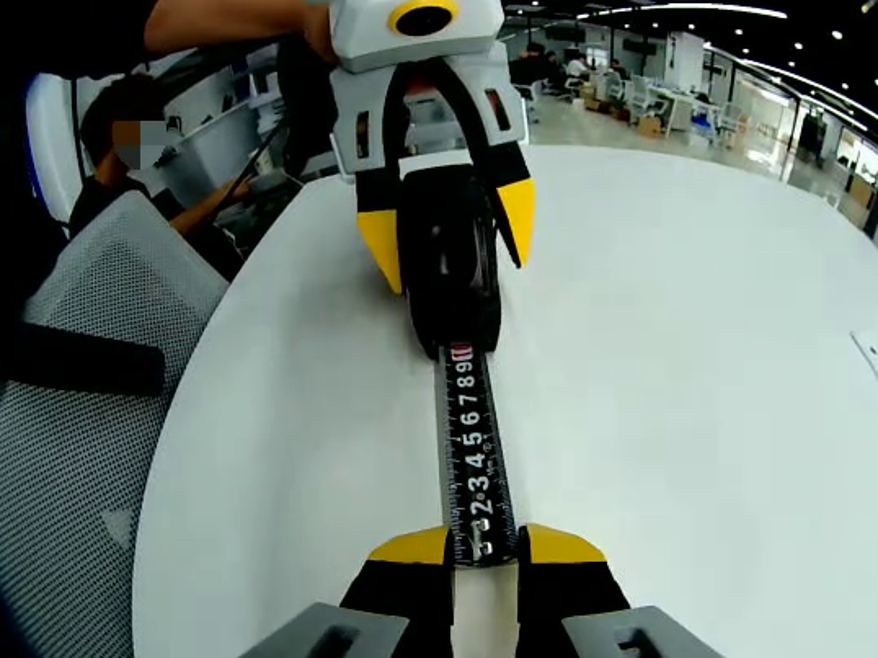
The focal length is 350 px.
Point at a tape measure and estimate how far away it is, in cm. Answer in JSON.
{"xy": [480, 520], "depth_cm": 11.7}
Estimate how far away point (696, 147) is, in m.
2.939
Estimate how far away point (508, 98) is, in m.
0.144
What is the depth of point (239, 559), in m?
0.119
